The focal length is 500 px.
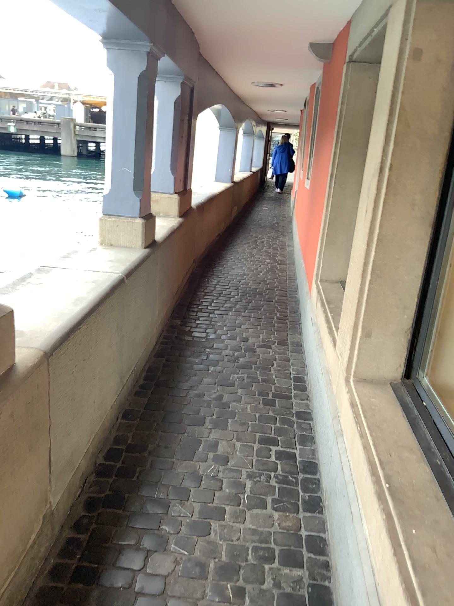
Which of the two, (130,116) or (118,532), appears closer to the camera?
(118,532)

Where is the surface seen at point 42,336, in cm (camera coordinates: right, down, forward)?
(-58, 13, 159)

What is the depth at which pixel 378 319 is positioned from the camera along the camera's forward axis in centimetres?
188

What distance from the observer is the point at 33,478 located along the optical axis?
1.53 metres

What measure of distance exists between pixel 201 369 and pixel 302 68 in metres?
3.01

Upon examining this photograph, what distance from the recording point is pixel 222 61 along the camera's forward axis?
4633 mm

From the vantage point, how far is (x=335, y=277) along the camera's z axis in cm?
335

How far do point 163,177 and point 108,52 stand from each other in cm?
148

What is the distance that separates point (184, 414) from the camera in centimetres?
261

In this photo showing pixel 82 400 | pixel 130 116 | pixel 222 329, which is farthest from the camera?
pixel 222 329

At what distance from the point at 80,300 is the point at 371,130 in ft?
4.11

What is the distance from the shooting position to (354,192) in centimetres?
324

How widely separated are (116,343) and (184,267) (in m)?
2.15

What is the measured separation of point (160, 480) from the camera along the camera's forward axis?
6.86ft

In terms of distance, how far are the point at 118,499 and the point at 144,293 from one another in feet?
4.12

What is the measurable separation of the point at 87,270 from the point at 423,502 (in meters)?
1.77

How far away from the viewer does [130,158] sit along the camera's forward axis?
2.90 meters

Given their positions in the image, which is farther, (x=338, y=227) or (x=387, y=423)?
(x=338, y=227)

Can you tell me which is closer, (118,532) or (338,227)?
(118,532)

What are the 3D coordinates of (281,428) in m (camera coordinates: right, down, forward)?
(0.28, 0.66, 2.53)

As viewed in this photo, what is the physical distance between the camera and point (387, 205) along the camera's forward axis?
5.84 feet

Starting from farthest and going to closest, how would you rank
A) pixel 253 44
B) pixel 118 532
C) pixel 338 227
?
pixel 253 44 > pixel 338 227 > pixel 118 532

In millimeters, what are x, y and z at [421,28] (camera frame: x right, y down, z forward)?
(637, -876, 1652)
